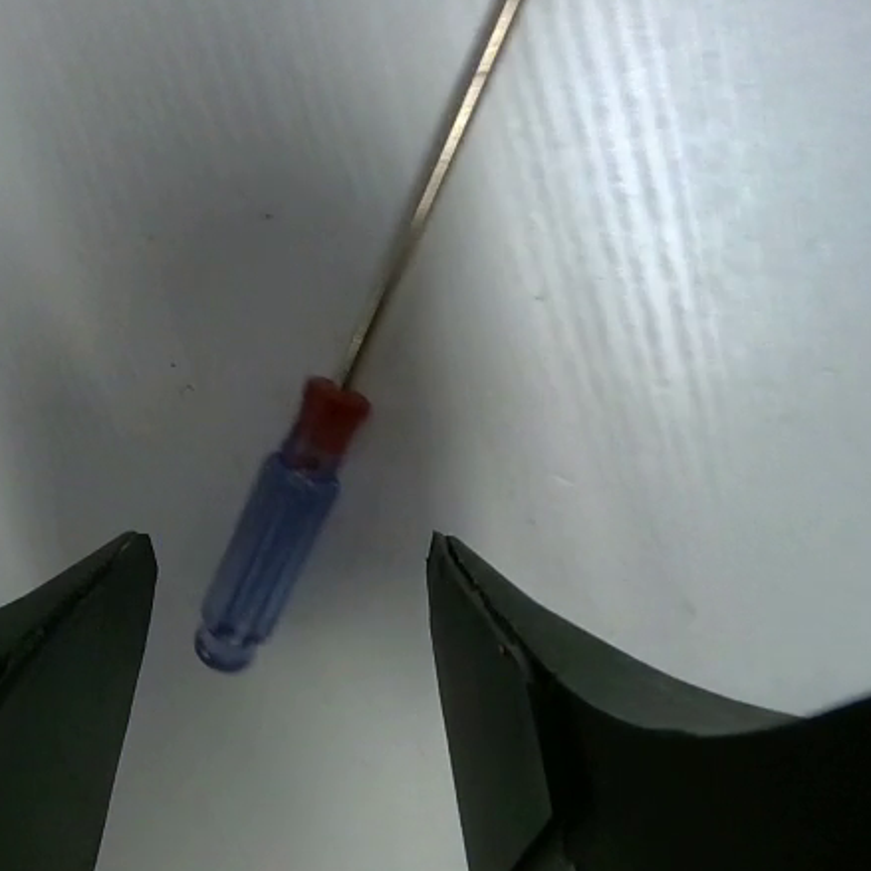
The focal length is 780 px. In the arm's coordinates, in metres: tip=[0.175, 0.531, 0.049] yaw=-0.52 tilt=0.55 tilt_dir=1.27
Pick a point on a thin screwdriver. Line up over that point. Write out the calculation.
Thin screwdriver: pixel (268, 560)
Where the gripper would land: (305, 511)
Gap right in the picture ≈ -0.009 m
Gap up in the picture ≈ -0.013 m
Picture right, in the arm's axes = (cos(yaw), sin(yaw)) = (cos(-0.52), sin(-0.52)) = (0.868, -0.497)
Picture up, in the arm's axes = (-sin(yaw), cos(yaw)) = (0.497, 0.868)
Move = gap right × picture right + gap up × picture up = -0.009 × (0.868, -0.497) + (-0.013) × (0.497, 0.868) = (-0.014, -0.007) m
New position = tip + move = (0.175, 0.531) + (-0.014, -0.007) = (0.161, 0.524) m
Distance to move = √((-0.014)² + (-0.007)²) = 0.016 m
Already lined up (within 0.02 m)? 0.016 < 0.02, so yes
